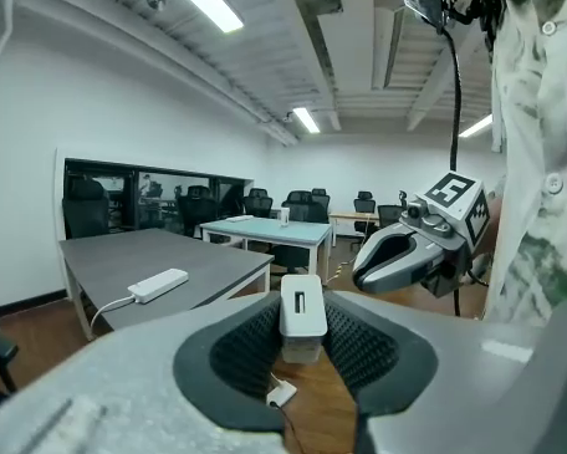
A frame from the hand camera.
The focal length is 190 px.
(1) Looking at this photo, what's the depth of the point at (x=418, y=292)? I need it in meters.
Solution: 1.828 m.
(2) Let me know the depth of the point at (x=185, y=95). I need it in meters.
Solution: 2.036 m.
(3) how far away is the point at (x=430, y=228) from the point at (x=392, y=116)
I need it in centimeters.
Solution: 427.5 cm.
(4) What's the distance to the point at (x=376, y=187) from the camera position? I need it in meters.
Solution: 3.578 m.
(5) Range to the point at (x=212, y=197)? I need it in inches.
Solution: 84.7 in.
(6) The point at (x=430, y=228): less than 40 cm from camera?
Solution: Yes.
